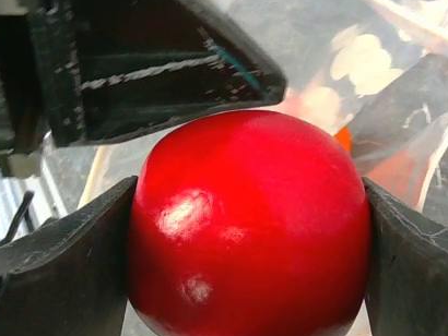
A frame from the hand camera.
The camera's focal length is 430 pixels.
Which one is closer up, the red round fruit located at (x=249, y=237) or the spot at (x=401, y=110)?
the red round fruit located at (x=249, y=237)
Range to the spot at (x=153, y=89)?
~13.7 centimetres
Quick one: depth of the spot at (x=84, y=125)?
~13.2 centimetres
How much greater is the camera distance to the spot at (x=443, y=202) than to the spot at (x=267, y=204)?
~18.9 centimetres
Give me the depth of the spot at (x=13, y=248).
~9.0 centimetres
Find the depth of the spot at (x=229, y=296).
~10.3 centimetres
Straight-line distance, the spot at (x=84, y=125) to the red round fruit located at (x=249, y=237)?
~6.4 centimetres
